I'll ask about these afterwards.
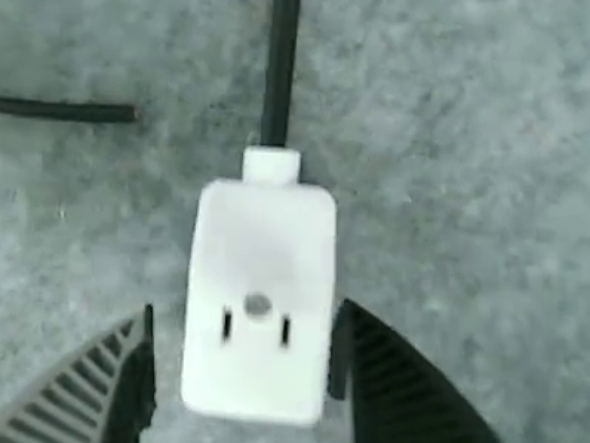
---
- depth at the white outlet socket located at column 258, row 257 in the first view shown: 13.4 cm.
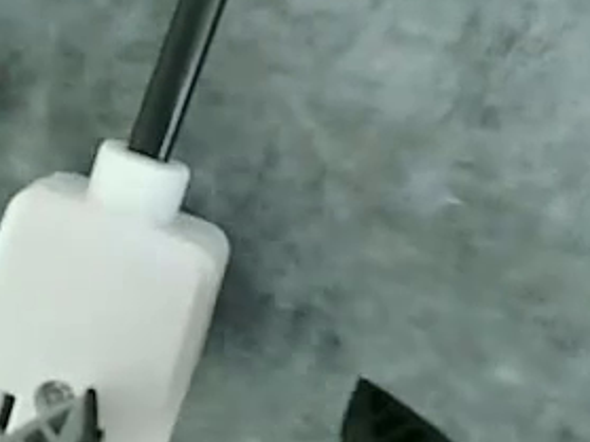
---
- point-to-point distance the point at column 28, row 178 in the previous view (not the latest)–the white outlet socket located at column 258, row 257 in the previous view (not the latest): 6.4 cm.
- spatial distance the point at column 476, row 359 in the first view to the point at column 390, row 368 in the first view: 6.2 cm.
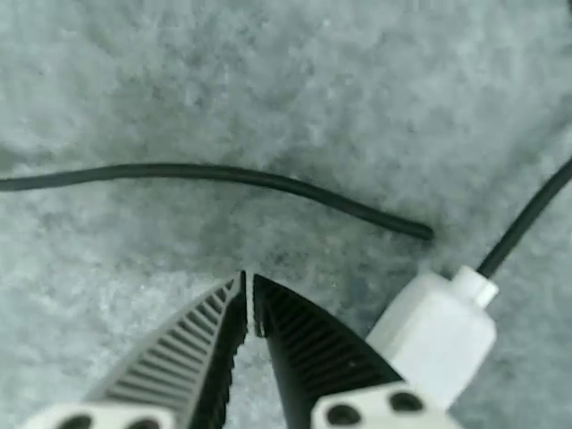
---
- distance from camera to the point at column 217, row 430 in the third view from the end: 17.2 cm.
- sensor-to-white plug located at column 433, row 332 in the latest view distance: 11.5 cm.
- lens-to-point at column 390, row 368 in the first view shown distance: 10.9 cm.
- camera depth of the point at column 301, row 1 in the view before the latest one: 12.7 cm.
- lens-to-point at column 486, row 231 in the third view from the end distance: 15.6 cm.
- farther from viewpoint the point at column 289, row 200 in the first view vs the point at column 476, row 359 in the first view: The point at column 476, row 359 in the first view.
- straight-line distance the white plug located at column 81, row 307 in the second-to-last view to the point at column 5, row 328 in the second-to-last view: 1.0 cm.
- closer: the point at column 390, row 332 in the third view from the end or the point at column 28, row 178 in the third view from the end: The point at column 390, row 332 in the third view from the end.
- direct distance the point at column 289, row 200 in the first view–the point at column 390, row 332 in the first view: 3.4 cm.
